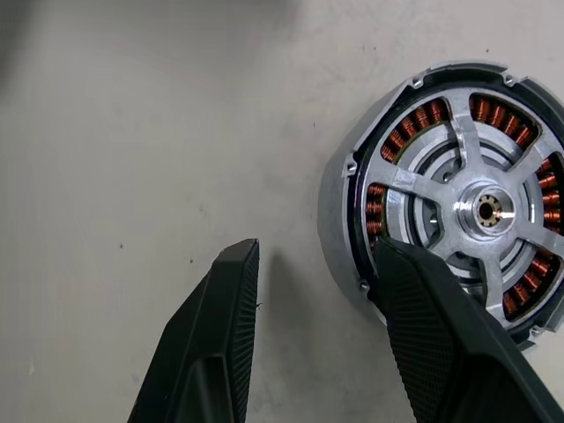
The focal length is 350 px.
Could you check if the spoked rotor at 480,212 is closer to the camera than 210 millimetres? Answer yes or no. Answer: Yes.
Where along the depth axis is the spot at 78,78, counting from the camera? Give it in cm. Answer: 10.9 centimetres.
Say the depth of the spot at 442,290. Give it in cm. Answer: 6.8 centimetres.
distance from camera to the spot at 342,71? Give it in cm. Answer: 12.7 centimetres.
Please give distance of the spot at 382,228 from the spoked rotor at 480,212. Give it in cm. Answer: 3.1 centimetres.
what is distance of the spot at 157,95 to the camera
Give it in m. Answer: 0.113 metres.
